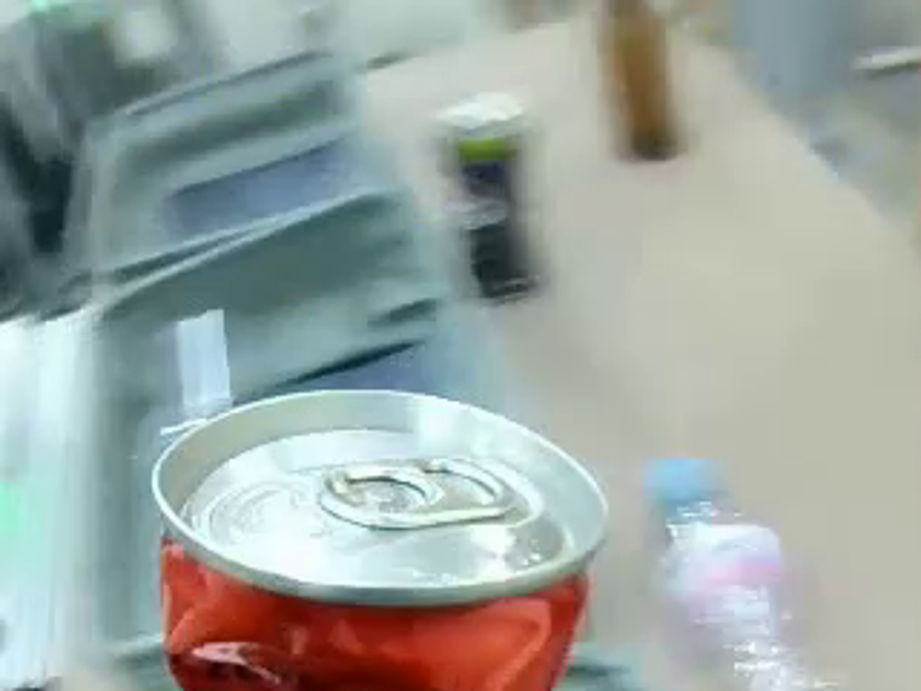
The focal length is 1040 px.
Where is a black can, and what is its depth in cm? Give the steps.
Position in the image: (483, 130)
Endpoints: (454, 200), (523, 195)
Span in the image = sqrt((523 - 454)**2 + (200 - 195)**2) = 69 px
Physical span ~ 4.4 cm
Depth = focal length * physical span / span in the image = 1040 * 4.4 / 69 = 66.3 cm
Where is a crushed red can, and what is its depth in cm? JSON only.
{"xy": [374, 551], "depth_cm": 9.8}
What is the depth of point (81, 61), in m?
2.199
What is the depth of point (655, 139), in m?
0.747
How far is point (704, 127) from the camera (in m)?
0.779
